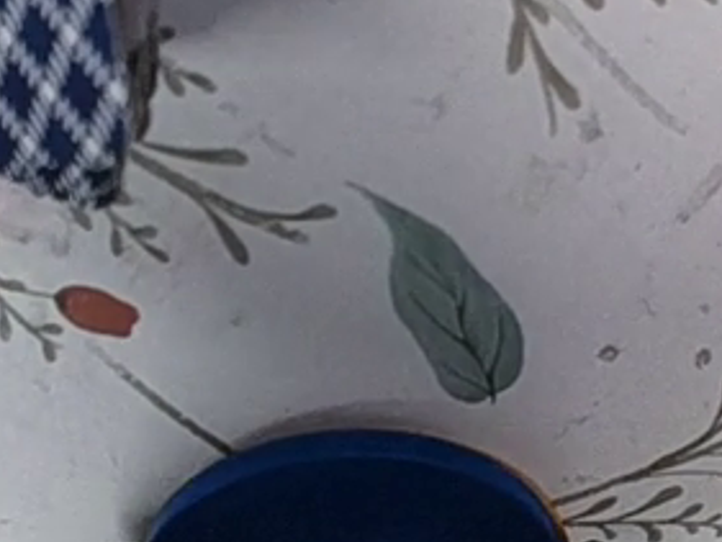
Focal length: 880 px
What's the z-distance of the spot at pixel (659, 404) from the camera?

About 9.4cm

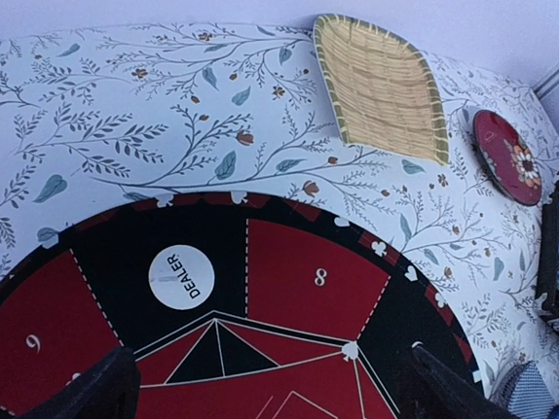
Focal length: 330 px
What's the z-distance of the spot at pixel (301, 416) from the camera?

About 21.0cm

